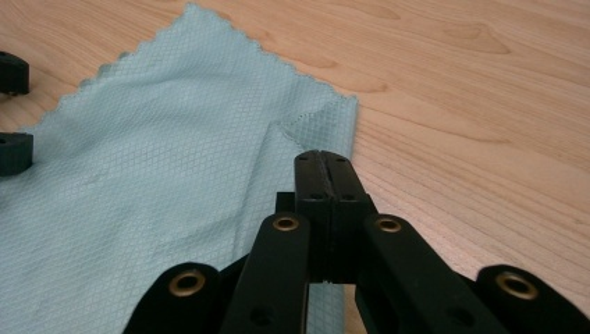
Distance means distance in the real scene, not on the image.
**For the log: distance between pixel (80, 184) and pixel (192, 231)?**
6.7 centimeters

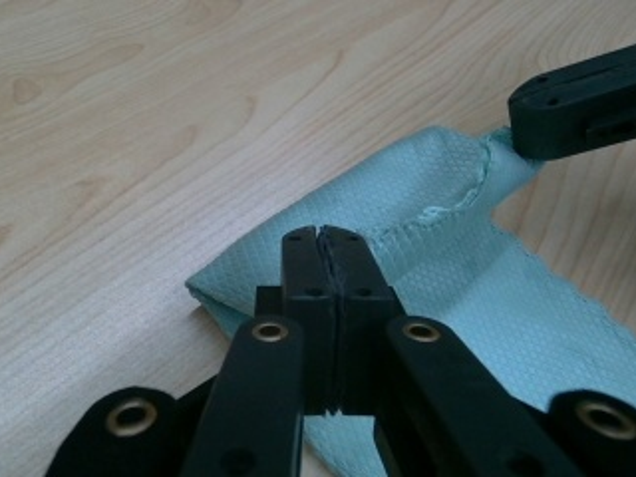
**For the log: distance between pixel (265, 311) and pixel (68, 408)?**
8.2 centimeters

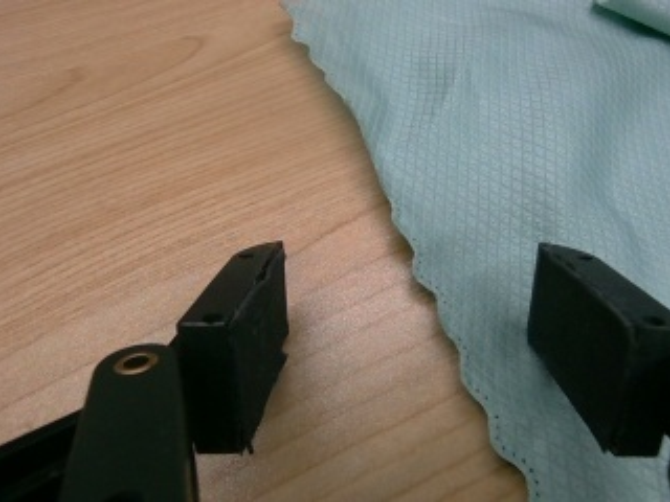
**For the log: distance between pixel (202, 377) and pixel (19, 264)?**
8.2 centimeters

